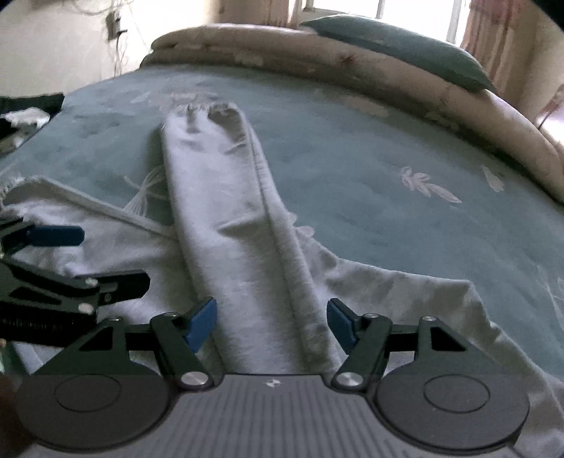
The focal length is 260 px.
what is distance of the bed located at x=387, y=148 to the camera 430 mm
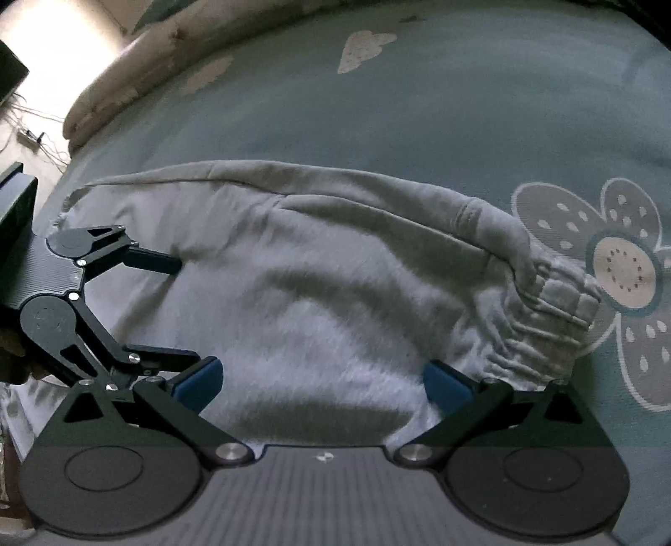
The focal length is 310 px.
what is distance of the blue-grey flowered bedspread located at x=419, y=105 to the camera 202 mm
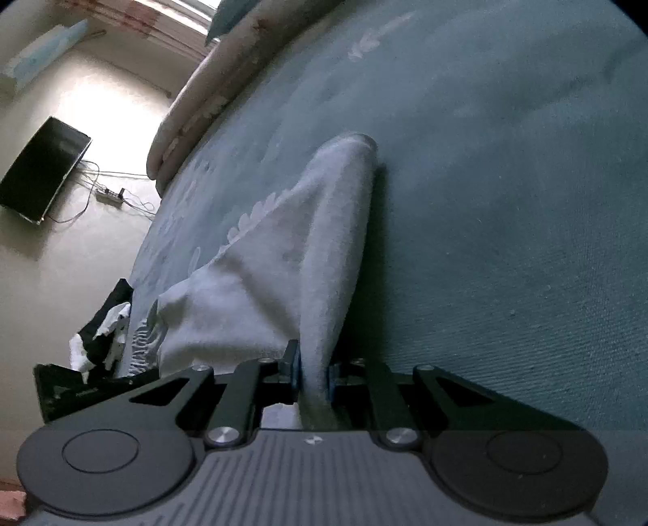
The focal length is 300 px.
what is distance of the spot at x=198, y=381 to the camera 77 mm
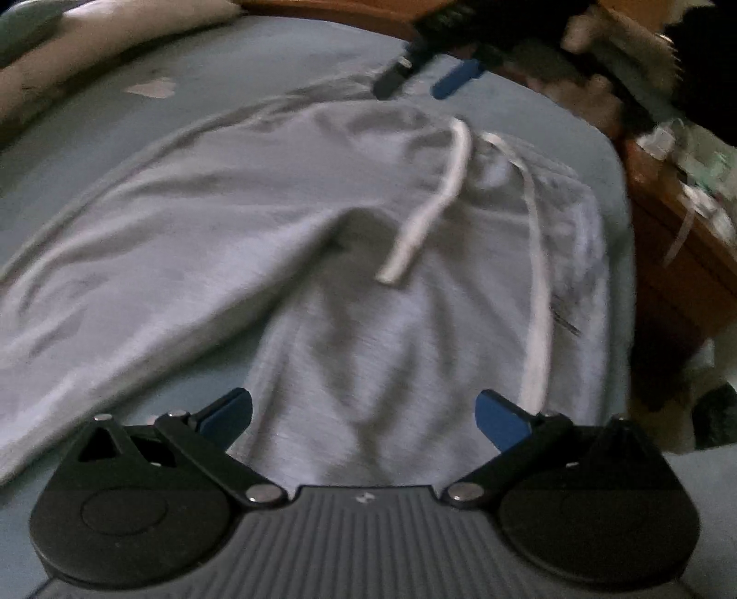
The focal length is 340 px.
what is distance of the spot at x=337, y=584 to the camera 38 mm
